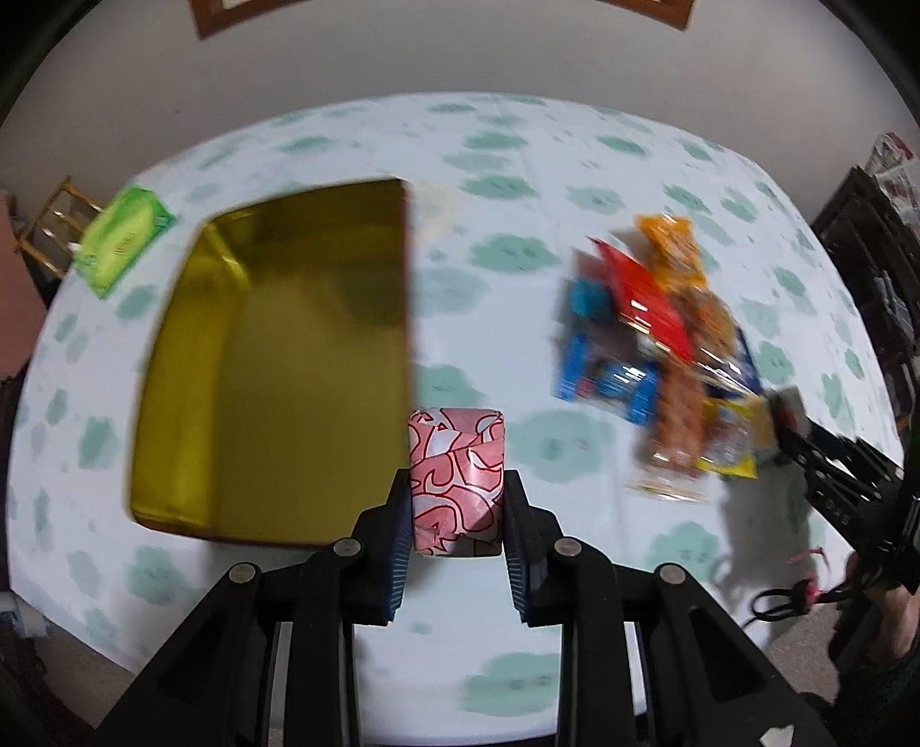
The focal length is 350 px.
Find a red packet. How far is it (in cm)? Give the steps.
Pixel: (455, 445)
Opposite edges: (456, 408), (456, 555)
Size in the image = 555 - 408 = 147 px
Physical size ~ 4.9 cm
Distance = focal length * physical size / size in the image = 350 * 4.9 / 147 = 11.7 cm
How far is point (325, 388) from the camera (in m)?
0.21
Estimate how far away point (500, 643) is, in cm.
15.5
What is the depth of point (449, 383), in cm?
21.4
